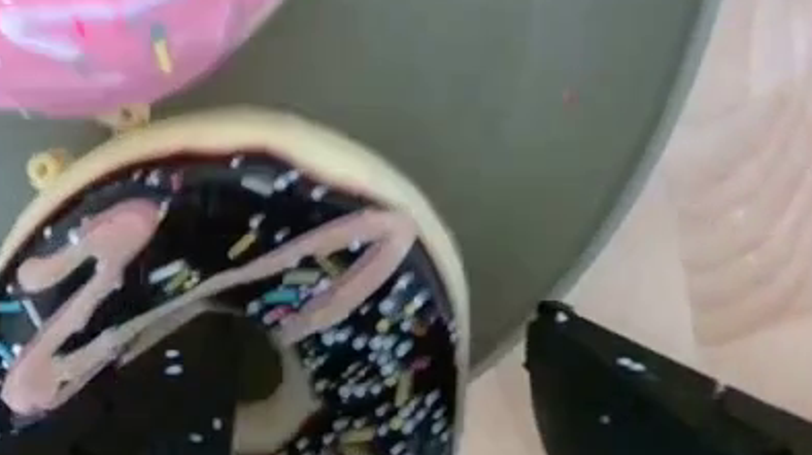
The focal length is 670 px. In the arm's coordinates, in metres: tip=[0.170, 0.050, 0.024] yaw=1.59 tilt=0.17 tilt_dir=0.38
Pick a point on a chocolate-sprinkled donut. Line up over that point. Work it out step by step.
Chocolate-sprinkled donut: at (336, 281)
Going straight down, the gripper lands at: (383, 326)
Gap right in the image ≈ -0.009 m
Gap up in the image ≈ 0.013 m
Image right, in the arm's axes = (cos(yaw), sin(yaw)) = (cos(1.59), sin(1.59)) = (-0.019, 1.000)
Image up, in the arm's axes = (-sin(yaw), cos(yaw)) = (-1.000, -0.019)
Move = gap right · image right + gap up · image up = -0.009 · (-0.019, 1.000) + 0.013 · (-1.000, -0.019) = (-0.013, -0.009) m
Target = tip + move = (0.170, 0.050) + (-0.013, -0.009) = (0.157, 0.041) m
Length of the move = √((-0.013)² + (-0.009)²) = 0.016 m
Already lined up (within 0.02 m)? 0.016 < 0.02, so yes
